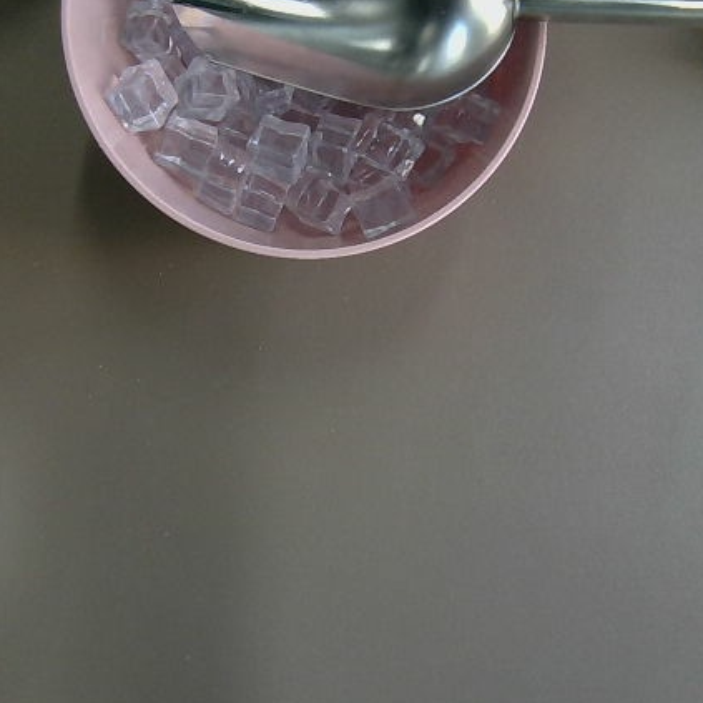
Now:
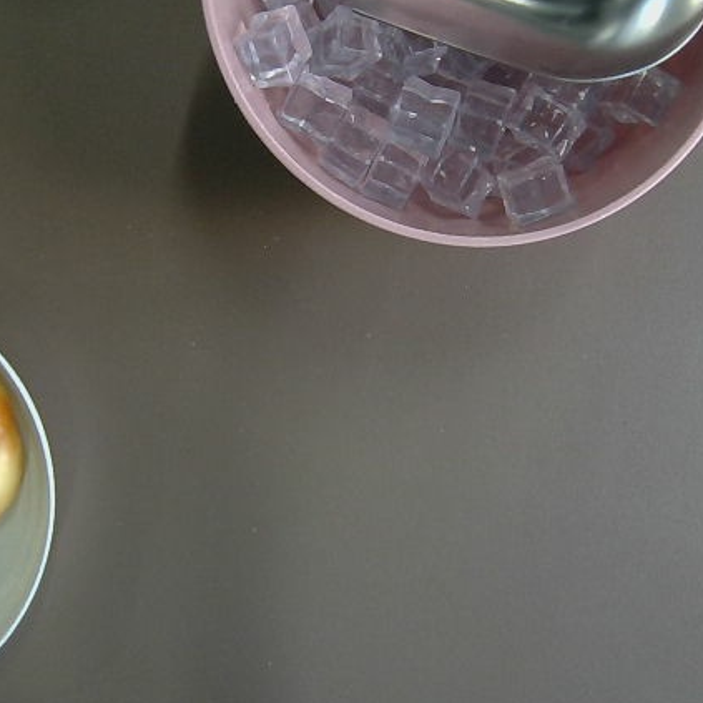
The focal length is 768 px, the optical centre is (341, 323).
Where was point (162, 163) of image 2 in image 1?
[63, 205]
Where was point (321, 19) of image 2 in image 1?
[186, 69]
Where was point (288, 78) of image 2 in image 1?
[155, 123]
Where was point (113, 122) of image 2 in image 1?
[17, 170]
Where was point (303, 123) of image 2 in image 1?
[178, 161]
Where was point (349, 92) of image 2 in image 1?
[215, 131]
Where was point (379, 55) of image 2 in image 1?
[238, 98]
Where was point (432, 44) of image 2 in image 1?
[280, 85]
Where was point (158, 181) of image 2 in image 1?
[61, 221]
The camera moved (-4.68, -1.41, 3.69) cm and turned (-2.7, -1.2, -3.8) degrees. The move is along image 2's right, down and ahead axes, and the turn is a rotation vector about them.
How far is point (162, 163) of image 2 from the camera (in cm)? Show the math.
In image 1: (63, 205)
Lens distortion: small
With the camera's turn undone = (63, 205) rotated by (2.7, 1.2, 3.8) degrees = (88, 151)
Parallax in x = 88 − 162 = -74 px
Pixels from centre = 88 − 341 = -253 px
Depth = (focal length × move right − pixels from centre × move ahead) ÷ parallax = (768 × (-4.68) − (-253) × 3.69) ÷ (-74) = (-3594.24 − (-933.57)) ÷ (-74) = -2660.67 ÷ (-74) = 36.0 cm
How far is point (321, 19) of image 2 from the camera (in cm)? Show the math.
In image 1: (186, 69)
Lens distortion: small
With the camera's turn undone = (186, 69) rotated by (2.7, 1.2, 3.8) degrees = (219, 20)
Parallax in x = 219 − 321 = -102 px
Pixels from centre = 219 − 341 = -122 px
Depth = (focal length × move right − pixels from centre × move ahead) ÷ parallax = (768 × (-4.68) − (-122) × 3.69) ÷ (-102) = (-3594.24 − (-450.18)) ÷ (-102) = -3144.06 ÷ (-102) = 30.8 cm
